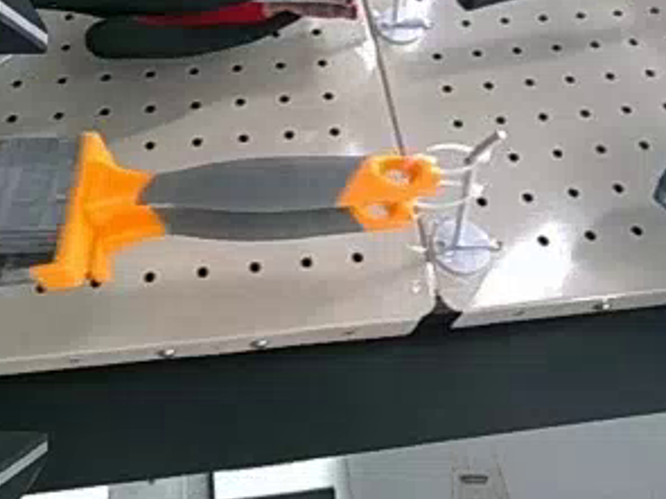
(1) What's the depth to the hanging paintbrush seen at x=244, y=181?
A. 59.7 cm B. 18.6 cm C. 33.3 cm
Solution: B
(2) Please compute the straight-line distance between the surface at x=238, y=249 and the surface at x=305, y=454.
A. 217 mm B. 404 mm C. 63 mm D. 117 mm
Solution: D
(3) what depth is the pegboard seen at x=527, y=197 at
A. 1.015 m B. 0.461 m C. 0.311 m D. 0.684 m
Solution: C
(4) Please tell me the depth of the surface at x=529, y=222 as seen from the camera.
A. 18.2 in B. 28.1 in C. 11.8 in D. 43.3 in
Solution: C
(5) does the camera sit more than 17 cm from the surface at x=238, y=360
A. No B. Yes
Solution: B
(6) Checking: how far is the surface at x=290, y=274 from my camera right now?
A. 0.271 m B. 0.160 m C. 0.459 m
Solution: A
